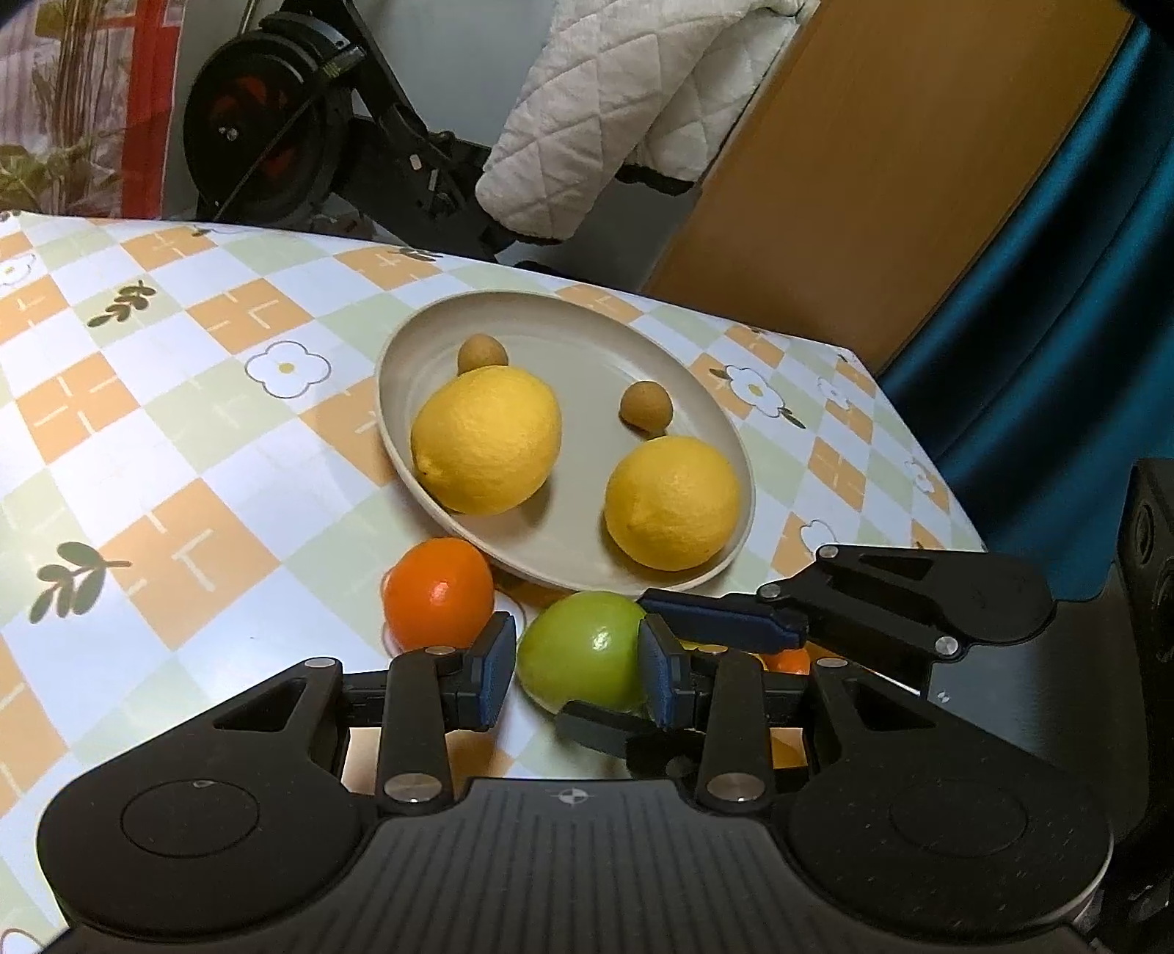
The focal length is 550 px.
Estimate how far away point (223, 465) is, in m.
0.194
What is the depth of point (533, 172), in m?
0.628
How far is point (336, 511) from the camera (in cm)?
20.5
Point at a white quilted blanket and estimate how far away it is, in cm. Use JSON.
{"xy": [650, 84], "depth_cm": 53.3}
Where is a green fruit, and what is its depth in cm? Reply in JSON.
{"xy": [577, 650], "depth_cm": 16.7}
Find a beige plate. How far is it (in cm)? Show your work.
Pixel: (552, 541)
Endpoints: (391, 336), (735, 554)
Apparent size = √((735 - 391)² + (554 - 336)²) = 407 px
Actual size ≈ 18.9 cm
Depth = focal length · actual size / apparent size = 550 · 18.9 / 407 = 25.5 cm
